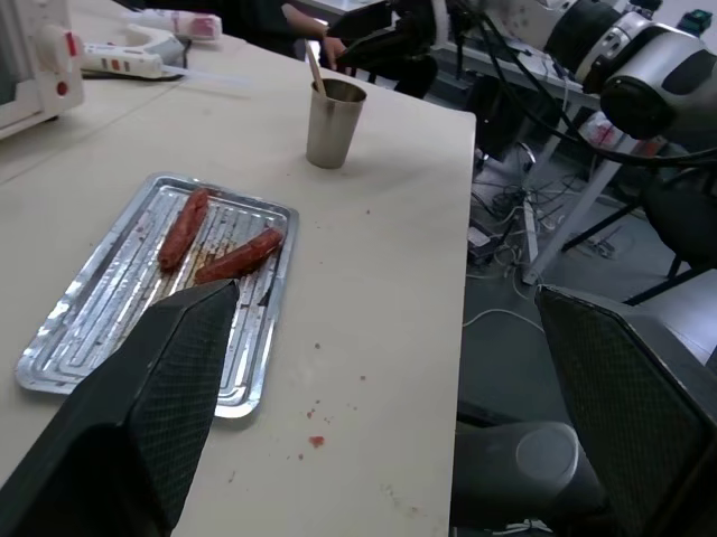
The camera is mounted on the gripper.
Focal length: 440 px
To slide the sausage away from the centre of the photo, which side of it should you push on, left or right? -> Right
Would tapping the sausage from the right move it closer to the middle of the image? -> No
